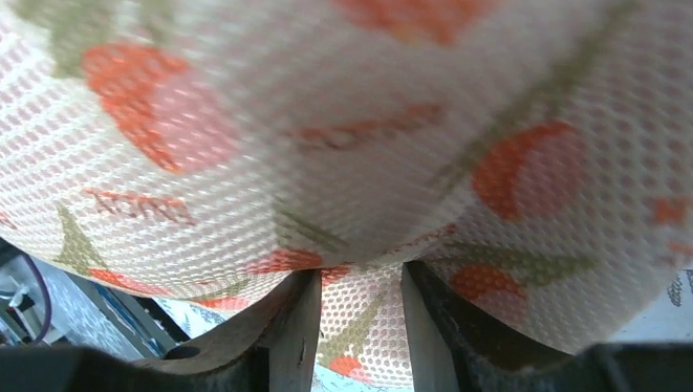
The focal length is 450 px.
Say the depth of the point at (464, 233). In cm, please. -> Depth: 12.2 centimetres.
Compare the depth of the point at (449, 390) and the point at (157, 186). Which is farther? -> The point at (157, 186) is further.
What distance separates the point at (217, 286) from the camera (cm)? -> Looks like 14.1 centimetres.
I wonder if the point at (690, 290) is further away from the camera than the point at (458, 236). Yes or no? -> no
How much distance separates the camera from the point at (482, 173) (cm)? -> The point at (482, 173) sits about 10.6 centimetres away.
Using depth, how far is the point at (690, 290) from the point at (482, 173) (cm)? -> ~5.3 centimetres
